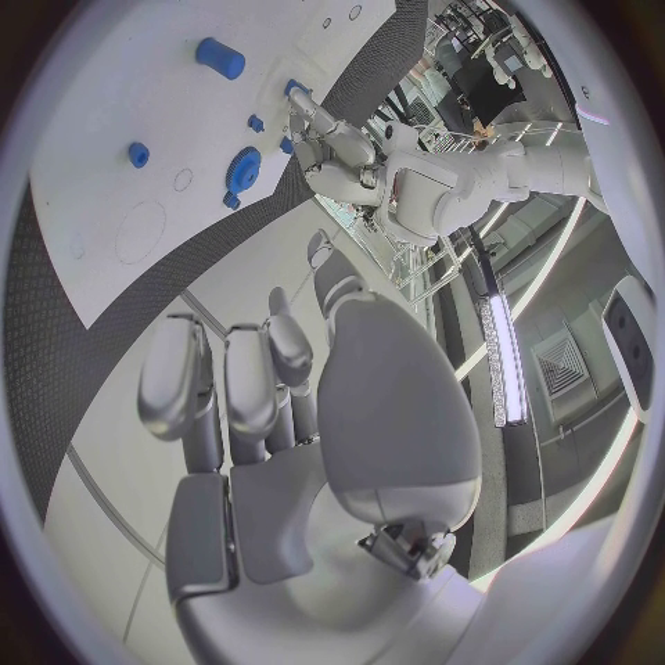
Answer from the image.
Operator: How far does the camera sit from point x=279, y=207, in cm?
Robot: 50.1
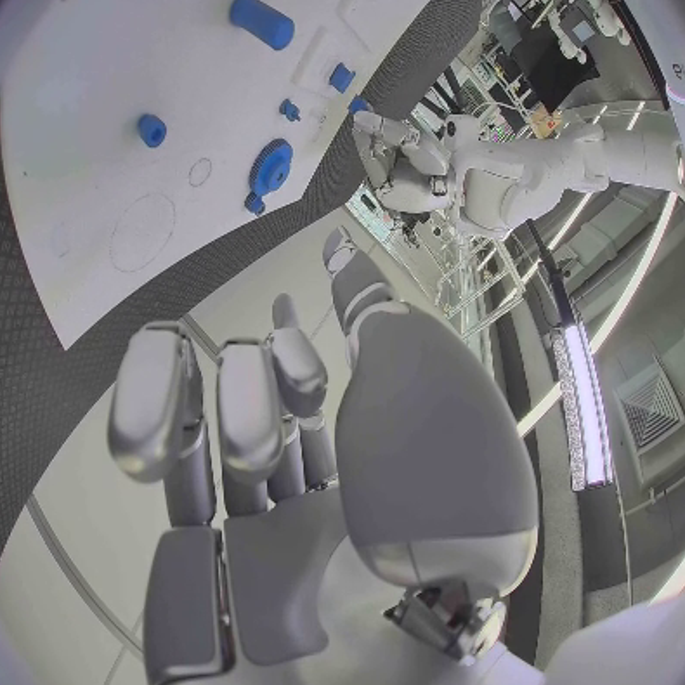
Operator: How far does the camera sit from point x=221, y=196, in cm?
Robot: 21.3
